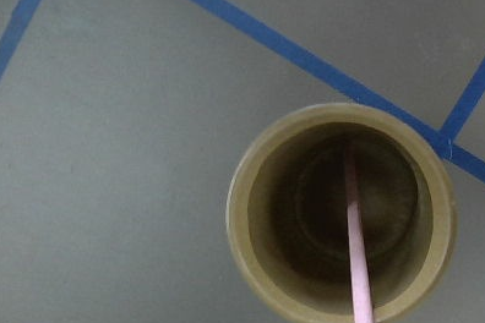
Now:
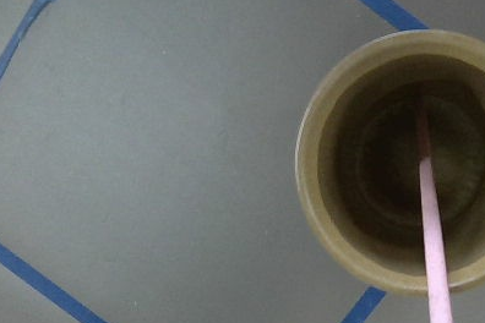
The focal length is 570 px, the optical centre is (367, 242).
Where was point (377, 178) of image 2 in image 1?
[318, 218]
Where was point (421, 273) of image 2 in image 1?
[351, 312]
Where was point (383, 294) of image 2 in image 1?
out of view
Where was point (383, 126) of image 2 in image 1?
[318, 171]
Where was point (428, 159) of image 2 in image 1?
[355, 204]
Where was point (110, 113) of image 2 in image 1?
[61, 180]
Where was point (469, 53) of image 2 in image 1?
[369, 118]
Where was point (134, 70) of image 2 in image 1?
[80, 139]
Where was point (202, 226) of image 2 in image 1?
[159, 278]
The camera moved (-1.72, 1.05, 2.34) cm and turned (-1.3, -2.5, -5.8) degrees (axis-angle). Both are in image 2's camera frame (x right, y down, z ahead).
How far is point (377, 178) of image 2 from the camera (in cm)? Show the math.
Match in image 1: (318, 218)
Lens distortion: small
Corrected for the turn = (318, 218) rotated by (1.3, 2.5, 5.8) degrees = (346, 202)
Parallax in x = 346 - 377 = -31 px
Pixels from centre = 346 - 367 = -21 px
Depth = (focal length × move right - pixels from centre × move ahead) / parallax = (570 × (-1.72) - (-21) × 2.34) / (-31) = (-980.4 - (-49.14)) / (-31) = -931.26 / (-31) = 30.0 cm
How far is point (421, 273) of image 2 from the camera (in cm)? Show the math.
Match in image 1: (351, 312)
Lens distortion: small
Corrected for the turn = (351, 312) rotated by (1.3, 2.5, 5.8) degrees = (370, 298)
Parallax in x = 370 - 421 = -51 px
Pixels from centre = 370 - 367 = 3 px
Depth = (focal length × move right - pixels from centre × move ahead) / parallax = (570 × (-1.72) - 3 × 2.34) / (-51) = (-980.4 - 7.02) / (-51) = -987.42 / (-51) = 19.4 cm
